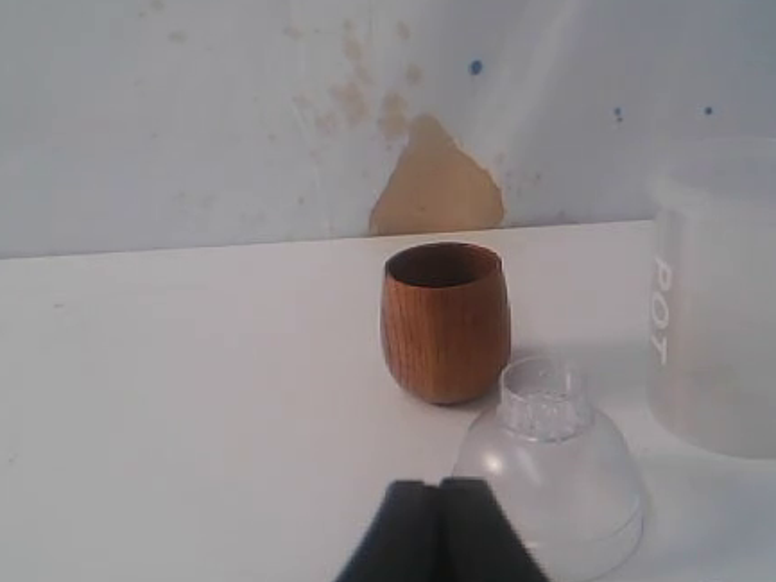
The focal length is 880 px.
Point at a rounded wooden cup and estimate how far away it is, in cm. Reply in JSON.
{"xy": [447, 323], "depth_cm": 47.2}
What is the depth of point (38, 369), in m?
0.574
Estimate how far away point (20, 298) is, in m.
0.681
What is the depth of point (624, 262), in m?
0.685
